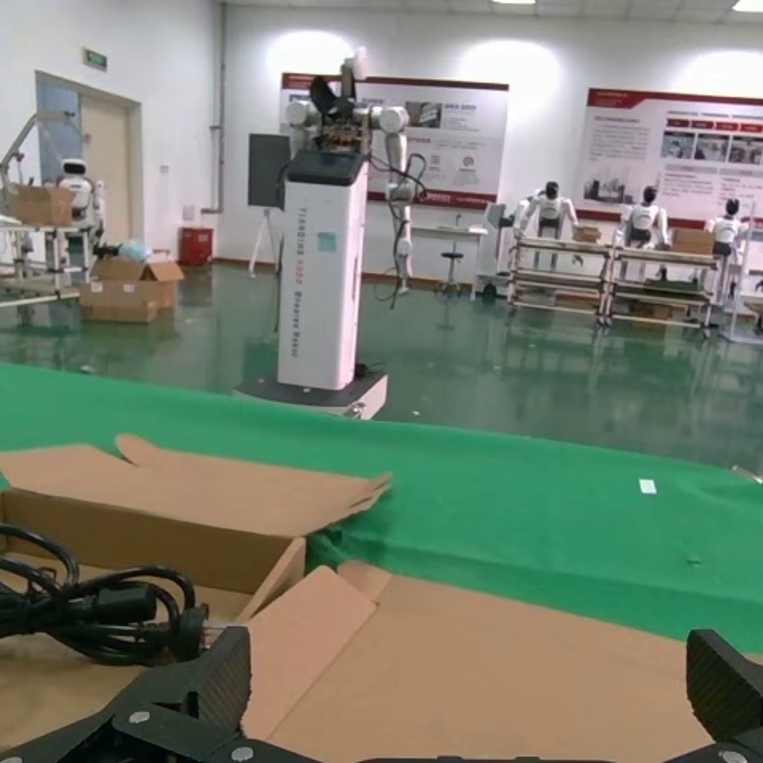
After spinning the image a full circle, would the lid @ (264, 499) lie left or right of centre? Left.
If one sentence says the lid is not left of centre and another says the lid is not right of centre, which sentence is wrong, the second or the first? The first.
